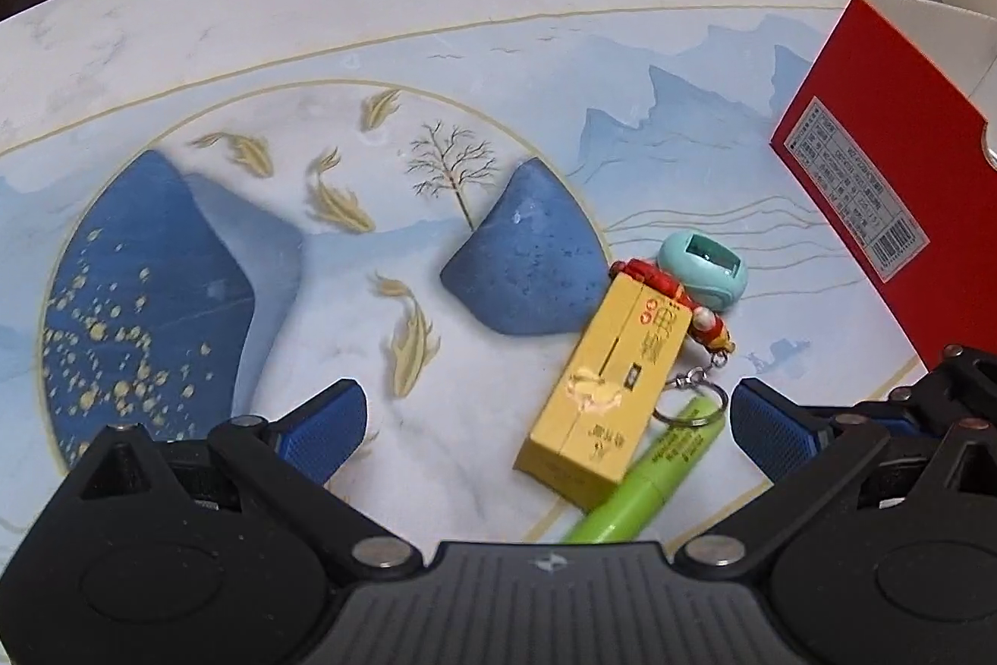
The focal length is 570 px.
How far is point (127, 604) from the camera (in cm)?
4.1
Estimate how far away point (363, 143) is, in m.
0.26
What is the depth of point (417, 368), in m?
0.20
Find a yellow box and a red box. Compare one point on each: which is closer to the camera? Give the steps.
Yellow box: pixel (607, 389), depth: about 17.5 cm
Red box: pixel (958, 229), depth: about 21.6 cm
Depths: 17.5 < 21.6
Answer: yellow box
